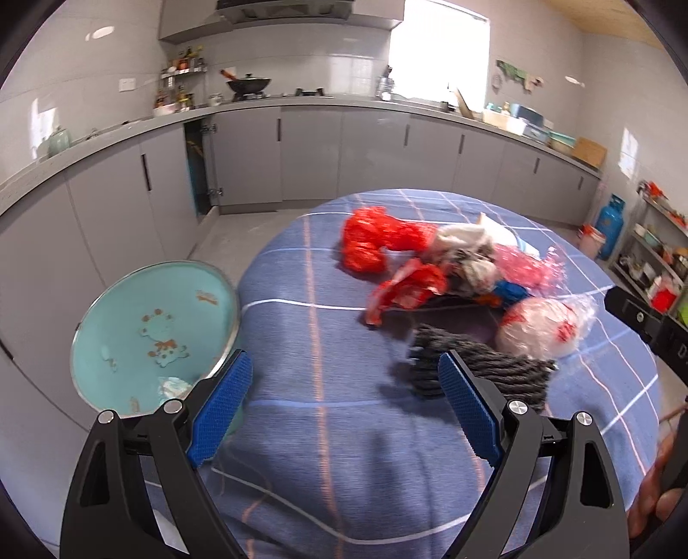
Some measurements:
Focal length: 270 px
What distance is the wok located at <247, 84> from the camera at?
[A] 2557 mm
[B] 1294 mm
[B] 1294 mm
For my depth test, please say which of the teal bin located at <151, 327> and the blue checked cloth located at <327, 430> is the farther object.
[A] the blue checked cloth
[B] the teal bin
[B] the teal bin
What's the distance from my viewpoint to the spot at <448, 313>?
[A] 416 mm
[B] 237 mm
[B] 237 mm
